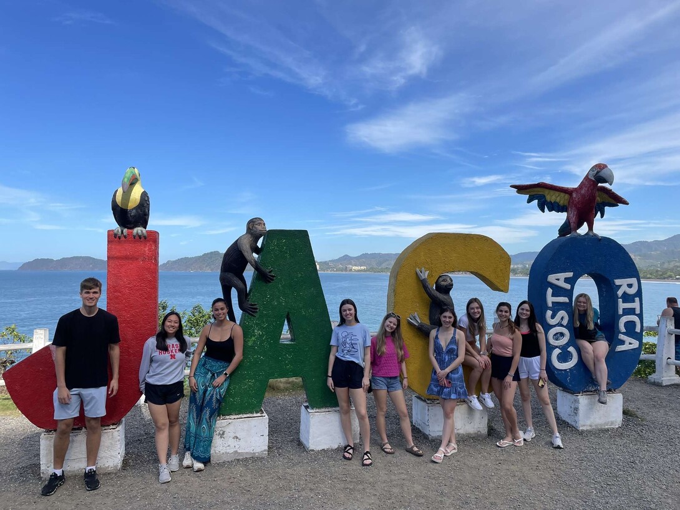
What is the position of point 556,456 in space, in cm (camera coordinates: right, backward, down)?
(240, -490, 224)

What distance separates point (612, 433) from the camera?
223 inches

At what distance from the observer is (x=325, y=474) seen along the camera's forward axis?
14.5 feet

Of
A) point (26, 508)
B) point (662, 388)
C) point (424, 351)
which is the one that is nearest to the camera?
point (26, 508)

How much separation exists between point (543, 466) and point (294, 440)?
279 centimetres

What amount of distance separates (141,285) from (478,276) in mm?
4207

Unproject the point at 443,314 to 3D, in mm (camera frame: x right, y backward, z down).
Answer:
(1171, -4996, 676)

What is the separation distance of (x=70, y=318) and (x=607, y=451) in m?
5.88

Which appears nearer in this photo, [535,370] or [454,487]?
[454,487]

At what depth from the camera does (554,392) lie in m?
7.56

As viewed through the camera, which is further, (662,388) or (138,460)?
(662,388)

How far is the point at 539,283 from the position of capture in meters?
5.77

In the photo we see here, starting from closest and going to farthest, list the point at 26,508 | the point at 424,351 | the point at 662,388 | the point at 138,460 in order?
the point at 26,508 < the point at 138,460 < the point at 424,351 < the point at 662,388

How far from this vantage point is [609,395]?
5.84 metres

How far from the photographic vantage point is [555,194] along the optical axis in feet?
20.4

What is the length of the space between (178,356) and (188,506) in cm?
131

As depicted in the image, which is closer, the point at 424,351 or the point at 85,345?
the point at 85,345

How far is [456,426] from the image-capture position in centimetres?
538

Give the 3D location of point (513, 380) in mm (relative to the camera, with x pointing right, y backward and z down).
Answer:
(2022, -5129, 1463)

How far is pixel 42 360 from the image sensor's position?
14.1 feet

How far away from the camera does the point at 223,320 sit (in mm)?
4660

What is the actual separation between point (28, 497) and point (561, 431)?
19.3 ft

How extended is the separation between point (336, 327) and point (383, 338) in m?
0.55
